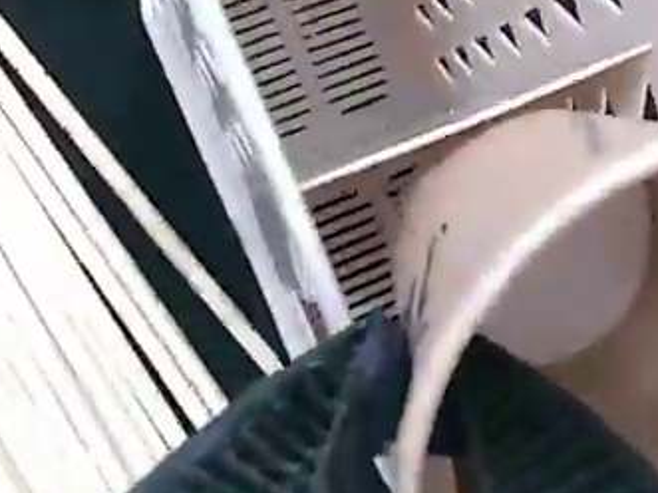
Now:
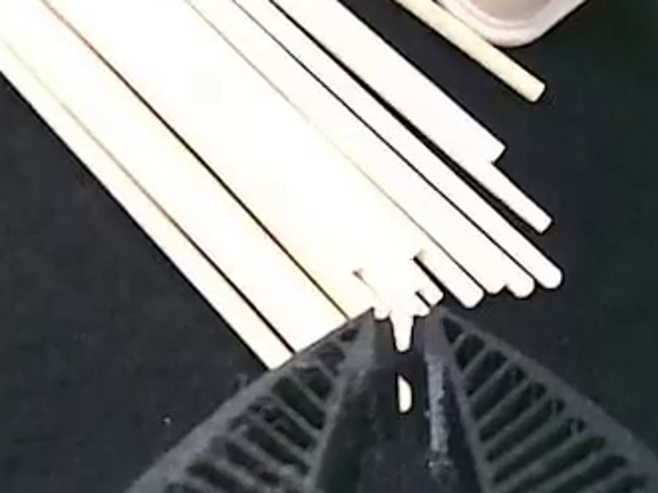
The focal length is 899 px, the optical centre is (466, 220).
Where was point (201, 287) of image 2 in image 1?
out of view
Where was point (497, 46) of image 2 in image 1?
hidden
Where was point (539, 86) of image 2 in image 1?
hidden
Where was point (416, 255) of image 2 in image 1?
out of view
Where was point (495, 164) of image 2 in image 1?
out of view
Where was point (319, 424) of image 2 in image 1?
on the gripper
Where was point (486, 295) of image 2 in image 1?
out of view
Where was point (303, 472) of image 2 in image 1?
on the gripper
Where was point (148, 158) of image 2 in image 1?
out of view
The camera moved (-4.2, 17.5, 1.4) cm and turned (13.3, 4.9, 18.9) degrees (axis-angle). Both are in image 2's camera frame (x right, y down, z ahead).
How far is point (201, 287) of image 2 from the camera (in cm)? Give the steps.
Match in image 1: out of view, so can't triangulate
Depth by eye ~ 19.1 cm
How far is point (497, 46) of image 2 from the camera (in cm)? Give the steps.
Match in image 1: hidden, so can't triangulate
Depth by eye ~ 24.0 cm
